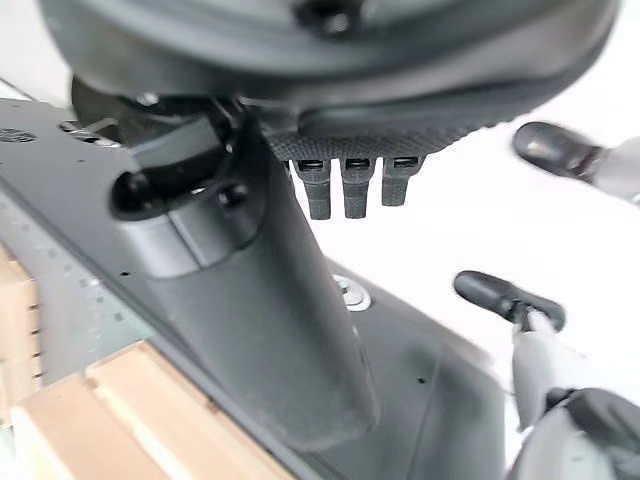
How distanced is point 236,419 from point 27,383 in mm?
560

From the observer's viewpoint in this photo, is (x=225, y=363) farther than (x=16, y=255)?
No

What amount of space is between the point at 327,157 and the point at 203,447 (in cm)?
36.6

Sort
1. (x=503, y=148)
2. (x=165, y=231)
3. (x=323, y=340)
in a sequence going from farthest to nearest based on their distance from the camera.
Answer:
(x=503, y=148)
(x=323, y=340)
(x=165, y=231)

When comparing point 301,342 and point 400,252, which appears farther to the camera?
point 400,252

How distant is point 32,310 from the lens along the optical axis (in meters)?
0.546

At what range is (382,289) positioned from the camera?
2.131ft

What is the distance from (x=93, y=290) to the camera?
456mm

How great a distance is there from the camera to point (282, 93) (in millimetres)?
52

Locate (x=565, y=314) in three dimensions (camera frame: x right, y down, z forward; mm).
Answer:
(425, 114, 523)

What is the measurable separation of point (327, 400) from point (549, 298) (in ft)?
1.994

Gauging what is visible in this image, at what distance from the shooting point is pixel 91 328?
483 mm

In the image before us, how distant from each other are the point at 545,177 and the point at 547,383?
13.14 inches

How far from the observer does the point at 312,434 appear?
0.082 meters

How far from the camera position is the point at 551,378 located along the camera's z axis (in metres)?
0.340

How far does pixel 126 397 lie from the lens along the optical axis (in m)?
0.352

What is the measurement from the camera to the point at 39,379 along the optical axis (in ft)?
2.068

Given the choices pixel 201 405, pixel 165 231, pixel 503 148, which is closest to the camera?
pixel 165 231

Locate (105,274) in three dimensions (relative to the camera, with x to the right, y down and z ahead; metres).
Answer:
(-0.325, 0.040, 0.465)

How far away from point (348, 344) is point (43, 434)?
39.3cm

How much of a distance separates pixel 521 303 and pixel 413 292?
0.602 feet

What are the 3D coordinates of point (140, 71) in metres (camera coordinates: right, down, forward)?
(-0.027, -0.027, 0.047)

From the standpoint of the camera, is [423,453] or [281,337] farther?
[423,453]
